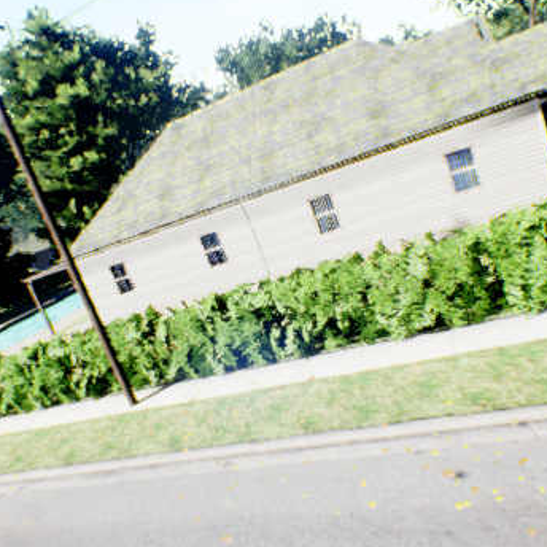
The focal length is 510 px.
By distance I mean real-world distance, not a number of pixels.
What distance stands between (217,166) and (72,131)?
109ft

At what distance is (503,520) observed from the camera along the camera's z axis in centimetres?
534

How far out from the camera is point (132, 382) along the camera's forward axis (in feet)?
41.3

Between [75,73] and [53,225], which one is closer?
[53,225]

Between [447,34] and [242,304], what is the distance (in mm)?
25406

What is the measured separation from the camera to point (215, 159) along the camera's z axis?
22252mm

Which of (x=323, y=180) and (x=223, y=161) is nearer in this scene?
(x=323, y=180)

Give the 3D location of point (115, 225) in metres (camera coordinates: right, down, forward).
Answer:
(-7.34, -2.24, 23.22)

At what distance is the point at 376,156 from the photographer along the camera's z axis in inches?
725

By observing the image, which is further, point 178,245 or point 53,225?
point 178,245

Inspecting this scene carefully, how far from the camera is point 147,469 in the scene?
8936 millimetres

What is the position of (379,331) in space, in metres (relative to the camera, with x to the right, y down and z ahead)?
(2.15, 1.19, 10.52)

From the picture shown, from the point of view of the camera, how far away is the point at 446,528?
5.48 m

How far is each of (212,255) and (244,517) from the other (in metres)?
15.9

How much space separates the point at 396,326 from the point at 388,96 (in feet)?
36.8

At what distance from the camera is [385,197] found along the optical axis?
18.8 metres

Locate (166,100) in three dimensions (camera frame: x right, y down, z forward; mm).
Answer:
(-11575, -18466, 54320)

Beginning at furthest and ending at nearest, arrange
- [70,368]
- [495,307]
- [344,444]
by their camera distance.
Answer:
[70,368]
[495,307]
[344,444]

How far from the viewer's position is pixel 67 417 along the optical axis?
1272 centimetres

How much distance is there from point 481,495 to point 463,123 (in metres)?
13.9

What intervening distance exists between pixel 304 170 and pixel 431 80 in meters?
5.48

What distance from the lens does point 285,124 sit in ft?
69.7

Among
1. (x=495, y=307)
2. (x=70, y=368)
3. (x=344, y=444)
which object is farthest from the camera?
(x=70, y=368)
